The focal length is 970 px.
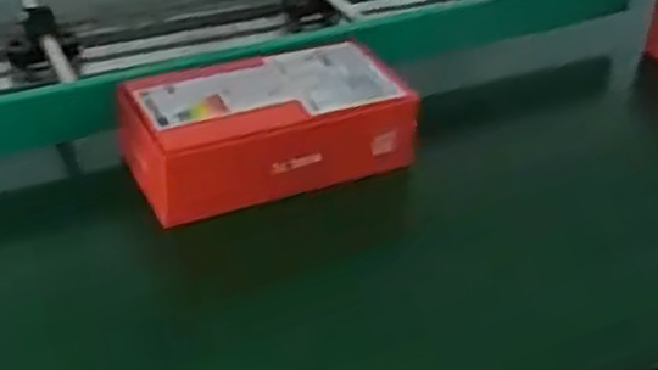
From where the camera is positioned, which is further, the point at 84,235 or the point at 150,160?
the point at 84,235

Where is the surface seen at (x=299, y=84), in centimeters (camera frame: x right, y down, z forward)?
(-2.0, -6.7, 64.2)

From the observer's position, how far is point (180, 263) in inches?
25.95

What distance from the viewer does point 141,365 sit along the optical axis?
2.112 feet

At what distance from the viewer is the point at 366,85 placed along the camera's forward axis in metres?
0.655

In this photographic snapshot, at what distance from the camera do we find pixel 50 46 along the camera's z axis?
2.235 feet

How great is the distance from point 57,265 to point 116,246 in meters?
0.041

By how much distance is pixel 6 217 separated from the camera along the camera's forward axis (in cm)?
64.2

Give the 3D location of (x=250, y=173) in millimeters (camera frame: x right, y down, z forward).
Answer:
(-50, -8, 616)

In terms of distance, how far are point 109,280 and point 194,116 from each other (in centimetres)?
13.1

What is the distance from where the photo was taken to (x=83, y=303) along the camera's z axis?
2.109ft

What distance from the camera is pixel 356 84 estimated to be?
655 mm

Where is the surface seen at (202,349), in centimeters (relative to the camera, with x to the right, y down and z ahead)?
(-8.5, 11.0, 65.2)

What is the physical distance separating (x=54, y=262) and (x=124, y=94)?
124 mm

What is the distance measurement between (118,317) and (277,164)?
149 mm

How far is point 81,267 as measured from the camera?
64.6 cm

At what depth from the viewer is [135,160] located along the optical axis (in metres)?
0.618

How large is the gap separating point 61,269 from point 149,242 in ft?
0.199

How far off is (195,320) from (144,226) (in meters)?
0.072
